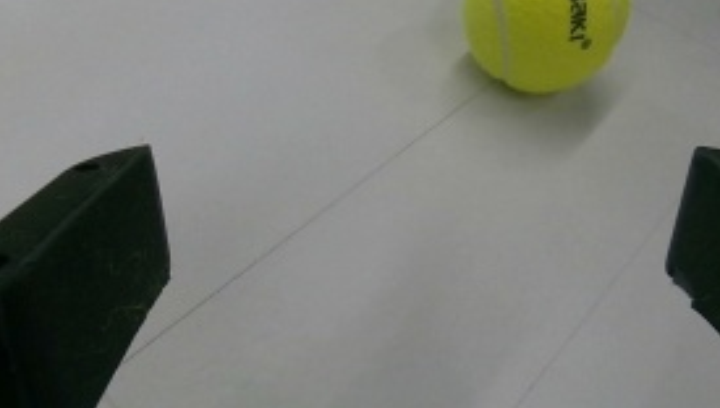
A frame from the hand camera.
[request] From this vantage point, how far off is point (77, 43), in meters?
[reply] 0.257 m.
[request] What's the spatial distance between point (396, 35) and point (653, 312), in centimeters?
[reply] 16.5 cm.
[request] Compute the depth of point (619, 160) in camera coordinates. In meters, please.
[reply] 0.230 m.
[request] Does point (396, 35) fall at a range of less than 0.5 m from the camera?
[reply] Yes.
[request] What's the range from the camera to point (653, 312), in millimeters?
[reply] 186 mm.
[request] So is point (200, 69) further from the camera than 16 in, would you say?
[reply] No.
